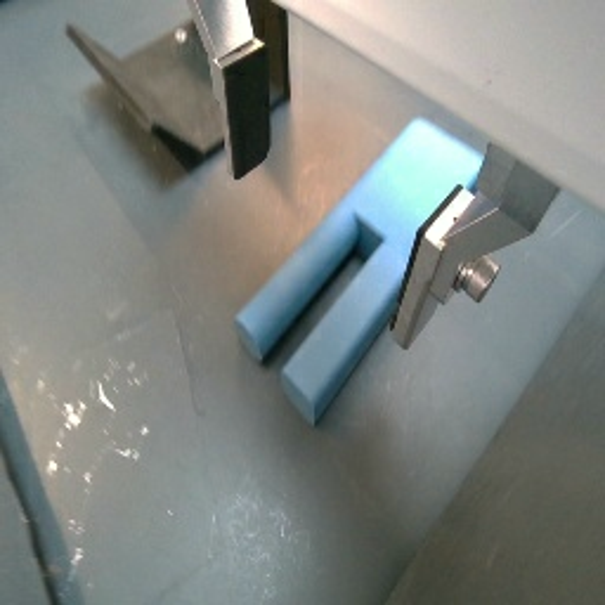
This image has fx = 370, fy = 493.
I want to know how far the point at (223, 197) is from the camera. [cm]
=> roughly 23.3 cm
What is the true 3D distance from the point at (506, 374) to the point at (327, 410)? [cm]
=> roughly 8.7 cm
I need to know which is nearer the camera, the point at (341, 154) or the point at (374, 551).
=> the point at (374, 551)
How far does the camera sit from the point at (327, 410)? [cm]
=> roughly 17.1 cm
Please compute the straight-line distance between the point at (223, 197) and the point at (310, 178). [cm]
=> roughly 5.6 cm
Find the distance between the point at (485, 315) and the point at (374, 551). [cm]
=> roughly 10.6 cm
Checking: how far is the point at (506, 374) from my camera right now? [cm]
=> roughly 17.5 cm
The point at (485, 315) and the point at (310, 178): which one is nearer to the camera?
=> the point at (485, 315)
